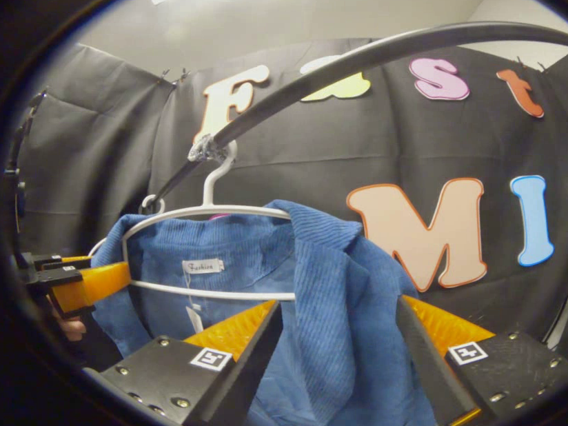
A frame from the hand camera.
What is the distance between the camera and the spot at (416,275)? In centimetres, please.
40.4 centimetres
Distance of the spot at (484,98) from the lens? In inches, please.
15.2 inches
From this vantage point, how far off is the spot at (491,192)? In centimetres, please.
36.6 centimetres
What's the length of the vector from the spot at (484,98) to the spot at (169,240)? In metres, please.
0.895 metres
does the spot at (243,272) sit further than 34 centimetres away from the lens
No
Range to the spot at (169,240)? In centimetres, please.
24.0 centimetres
